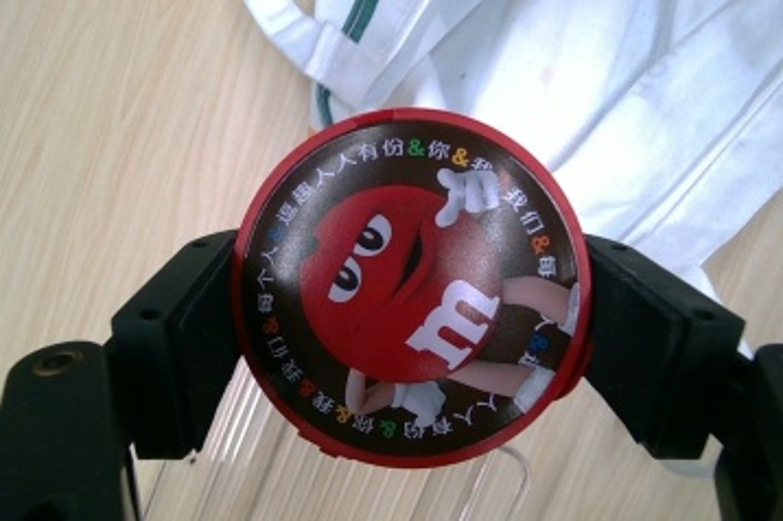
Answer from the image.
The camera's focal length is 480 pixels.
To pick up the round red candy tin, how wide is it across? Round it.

Roughly 6 cm.

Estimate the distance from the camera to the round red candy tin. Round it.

Roughly 8 cm.

